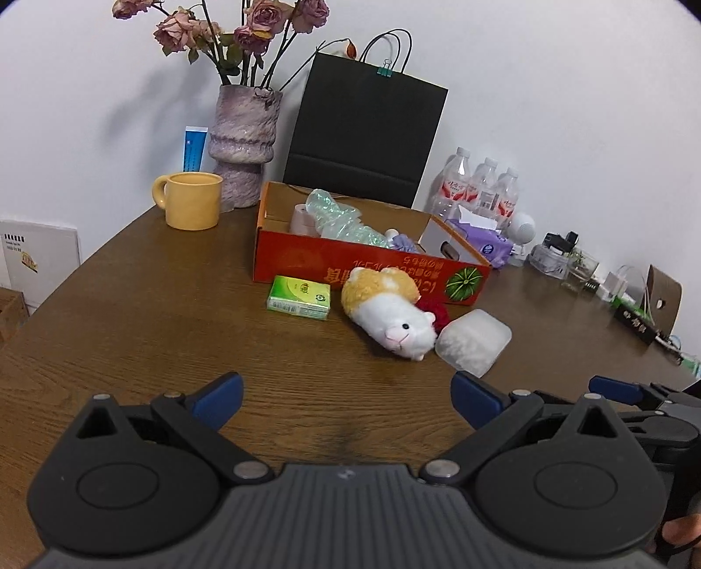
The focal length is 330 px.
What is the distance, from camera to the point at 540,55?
55.3 centimetres

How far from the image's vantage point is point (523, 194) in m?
0.756

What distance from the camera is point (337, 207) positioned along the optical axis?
480 millimetres

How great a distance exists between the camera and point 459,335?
1.093 ft

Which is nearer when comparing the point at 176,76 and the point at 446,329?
the point at 446,329

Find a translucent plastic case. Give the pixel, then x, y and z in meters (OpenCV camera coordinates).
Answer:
(473, 341), at (0.132, 0.050, 0.326)

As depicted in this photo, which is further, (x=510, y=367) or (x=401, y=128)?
(x=401, y=128)

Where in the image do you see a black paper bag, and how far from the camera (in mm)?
[363, 131], 547 mm

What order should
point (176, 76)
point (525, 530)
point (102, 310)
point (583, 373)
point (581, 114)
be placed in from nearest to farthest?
point (525, 530)
point (102, 310)
point (583, 373)
point (176, 76)
point (581, 114)

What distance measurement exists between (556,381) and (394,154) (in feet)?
1.554

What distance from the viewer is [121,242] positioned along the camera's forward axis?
39.3cm

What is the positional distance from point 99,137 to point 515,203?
1.096 m

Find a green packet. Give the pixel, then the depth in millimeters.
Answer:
(299, 297), 351 millimeters

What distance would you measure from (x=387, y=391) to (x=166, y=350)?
0.672 feet

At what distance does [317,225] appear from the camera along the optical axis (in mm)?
480

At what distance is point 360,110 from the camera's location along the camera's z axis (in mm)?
527

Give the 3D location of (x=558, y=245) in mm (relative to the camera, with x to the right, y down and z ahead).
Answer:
(601, -140, 789)

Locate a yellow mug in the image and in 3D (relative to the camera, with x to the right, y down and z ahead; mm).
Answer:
[191,200], at (-241, -145, 448)

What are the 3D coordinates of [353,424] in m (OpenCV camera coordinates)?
(0.004, 0.104, 0.248)

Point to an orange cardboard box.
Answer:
[306, 255]

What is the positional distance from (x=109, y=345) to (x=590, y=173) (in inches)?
44.51

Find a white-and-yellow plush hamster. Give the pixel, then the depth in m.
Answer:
[390,312], 0.320 m

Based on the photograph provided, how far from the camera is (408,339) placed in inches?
11.89
